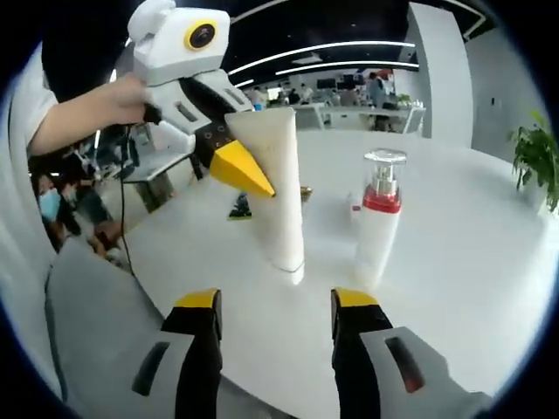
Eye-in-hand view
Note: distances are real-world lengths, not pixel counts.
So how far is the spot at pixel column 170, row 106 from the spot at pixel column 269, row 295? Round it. 9 inches.
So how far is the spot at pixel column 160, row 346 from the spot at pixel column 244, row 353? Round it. 7 inches.
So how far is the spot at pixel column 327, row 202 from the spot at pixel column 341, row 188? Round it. 3 inches.
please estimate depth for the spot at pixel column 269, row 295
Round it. 9 inches.
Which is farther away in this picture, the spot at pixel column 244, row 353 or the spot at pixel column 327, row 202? The spot at pixel column 327, row 202.
